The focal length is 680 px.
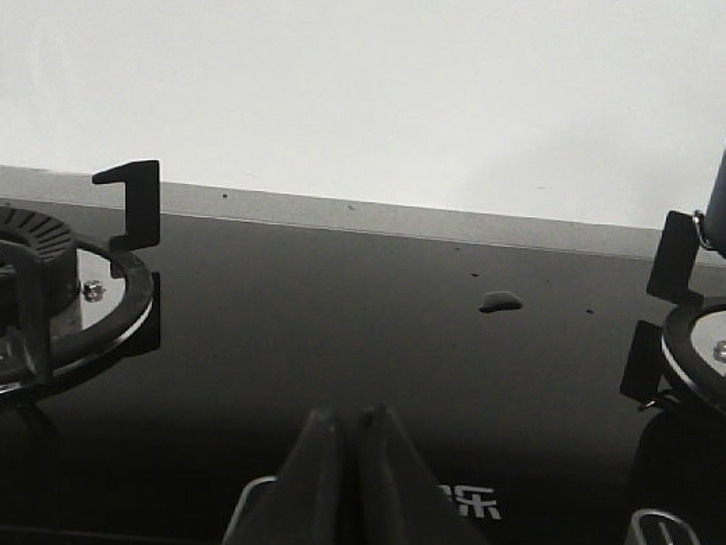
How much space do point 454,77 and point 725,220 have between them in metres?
0.272

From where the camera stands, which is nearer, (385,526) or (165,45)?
(385,526)

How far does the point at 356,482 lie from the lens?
0.106 meters

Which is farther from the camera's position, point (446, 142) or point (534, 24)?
point (446, 142)

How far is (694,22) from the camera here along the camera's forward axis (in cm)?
51.7

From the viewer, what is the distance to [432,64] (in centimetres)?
52.9

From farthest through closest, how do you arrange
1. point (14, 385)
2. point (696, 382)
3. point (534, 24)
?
point (534, 24) → point (696, 382) → point (14, 385)

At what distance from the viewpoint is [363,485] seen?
0.098m

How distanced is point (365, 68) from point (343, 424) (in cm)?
46.1

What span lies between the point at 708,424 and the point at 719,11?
1.158 feet

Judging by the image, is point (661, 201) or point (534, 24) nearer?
point (534, 24)

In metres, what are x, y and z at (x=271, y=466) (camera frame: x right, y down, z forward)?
(-0.033, 0.070, 0.250)

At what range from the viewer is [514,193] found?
56.8cm

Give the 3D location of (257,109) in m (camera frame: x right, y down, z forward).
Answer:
(-0.084, -0.129, 0.541)

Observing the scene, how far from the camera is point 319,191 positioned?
0.567 meters

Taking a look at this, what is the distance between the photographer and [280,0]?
510 mm

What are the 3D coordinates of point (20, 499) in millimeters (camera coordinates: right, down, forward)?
(-110, 73, 223)

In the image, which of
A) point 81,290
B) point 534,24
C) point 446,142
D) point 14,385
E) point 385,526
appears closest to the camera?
point 385,526

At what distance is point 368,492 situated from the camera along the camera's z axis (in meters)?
0.093

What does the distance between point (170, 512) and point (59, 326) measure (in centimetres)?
12.5

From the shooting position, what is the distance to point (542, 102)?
0.540 m

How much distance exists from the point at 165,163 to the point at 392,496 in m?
0.514
